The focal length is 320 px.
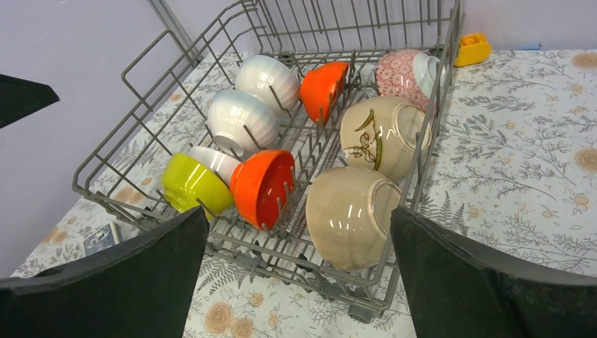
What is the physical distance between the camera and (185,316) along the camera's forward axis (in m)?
0.121

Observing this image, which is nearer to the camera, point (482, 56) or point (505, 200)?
point (505, 200)

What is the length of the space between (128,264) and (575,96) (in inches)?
23.84

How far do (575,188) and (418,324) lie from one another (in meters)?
0.405

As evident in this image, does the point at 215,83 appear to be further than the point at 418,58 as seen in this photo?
Yes

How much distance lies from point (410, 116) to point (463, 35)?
328 millimetres

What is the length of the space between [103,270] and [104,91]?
0.816 m

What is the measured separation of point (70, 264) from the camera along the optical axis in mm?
80

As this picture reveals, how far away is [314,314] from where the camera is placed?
391 mm

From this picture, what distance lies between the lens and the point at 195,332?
1.392ft

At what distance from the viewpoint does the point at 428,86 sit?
423 mm

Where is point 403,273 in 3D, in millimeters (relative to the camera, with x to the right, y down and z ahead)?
(43, 43, 131)

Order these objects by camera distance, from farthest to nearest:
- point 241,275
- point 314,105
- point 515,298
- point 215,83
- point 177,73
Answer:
point 177,73
point 215,83
point 314,105
point 241,275
point 515,298

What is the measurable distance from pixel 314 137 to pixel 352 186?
0.879ft

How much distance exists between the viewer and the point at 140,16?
0.797 metres

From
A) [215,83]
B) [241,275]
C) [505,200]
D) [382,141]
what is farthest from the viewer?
[215,83]

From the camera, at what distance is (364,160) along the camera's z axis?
0.370m

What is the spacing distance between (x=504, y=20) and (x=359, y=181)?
1.467 feet

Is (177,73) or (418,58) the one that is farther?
(177,73)

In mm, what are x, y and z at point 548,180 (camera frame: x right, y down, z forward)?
(318, 15, 403)

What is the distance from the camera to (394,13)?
1.950 feet

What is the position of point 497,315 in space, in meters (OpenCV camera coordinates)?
(0.043, 0.032, 0.068)

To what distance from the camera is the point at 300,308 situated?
1.318ft
